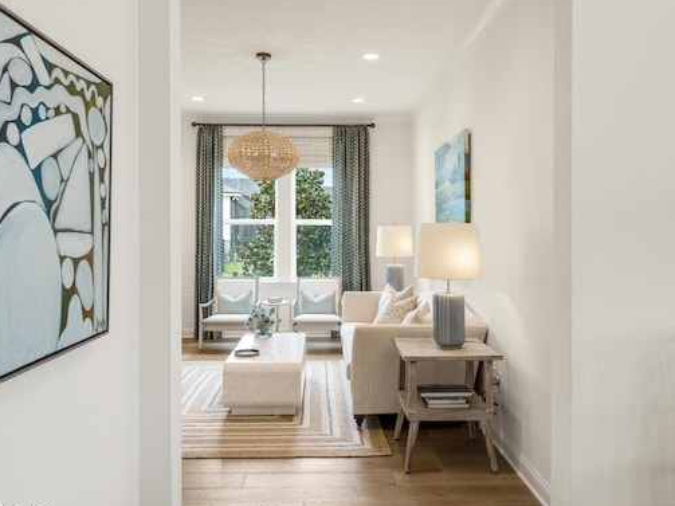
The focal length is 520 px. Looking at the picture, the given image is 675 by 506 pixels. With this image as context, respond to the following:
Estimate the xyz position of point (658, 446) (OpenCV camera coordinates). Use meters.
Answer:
(1.13, 0.68, 1.85)

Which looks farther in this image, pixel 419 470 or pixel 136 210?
pixel 419 470

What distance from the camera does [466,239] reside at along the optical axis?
3.16 m

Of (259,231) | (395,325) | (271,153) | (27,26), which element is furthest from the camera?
(259,231)

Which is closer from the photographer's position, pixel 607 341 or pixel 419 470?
pixel 607 341

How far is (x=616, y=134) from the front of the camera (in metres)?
1.81

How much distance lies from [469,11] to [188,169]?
4.31m

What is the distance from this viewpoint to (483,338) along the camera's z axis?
3526 millimetres

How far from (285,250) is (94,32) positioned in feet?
17.6

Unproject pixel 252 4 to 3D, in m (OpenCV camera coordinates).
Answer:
(-0.54, -1.60, 3.35)

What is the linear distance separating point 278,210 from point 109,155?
5.28m

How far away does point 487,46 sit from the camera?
3.61m

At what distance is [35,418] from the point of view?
3.93 feet

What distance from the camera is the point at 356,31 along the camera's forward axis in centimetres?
379

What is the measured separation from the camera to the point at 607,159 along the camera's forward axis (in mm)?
1813

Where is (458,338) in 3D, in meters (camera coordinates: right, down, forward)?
(0.72, 0.51, 3.12)

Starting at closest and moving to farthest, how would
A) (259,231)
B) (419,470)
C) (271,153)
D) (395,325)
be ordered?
(419,470), (395,325), (271,153), (259,231)

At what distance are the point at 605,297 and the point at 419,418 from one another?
1473 mm

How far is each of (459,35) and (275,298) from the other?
3.69m

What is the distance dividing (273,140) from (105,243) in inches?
136

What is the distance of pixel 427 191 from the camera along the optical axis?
5.64 m

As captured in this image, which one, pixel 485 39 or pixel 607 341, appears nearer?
pixel 607 341

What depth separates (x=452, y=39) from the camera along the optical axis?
3985 millimetres
